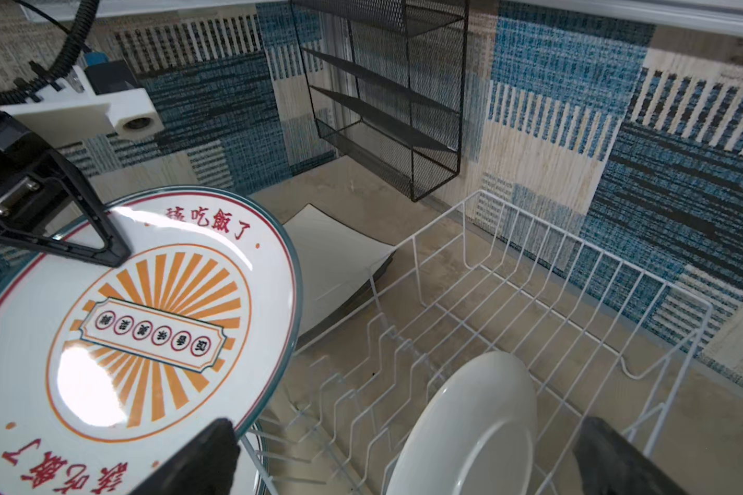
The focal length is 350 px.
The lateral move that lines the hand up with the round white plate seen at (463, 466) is 4.2 cm right.
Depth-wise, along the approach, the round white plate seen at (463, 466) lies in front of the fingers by 9.5 cm.
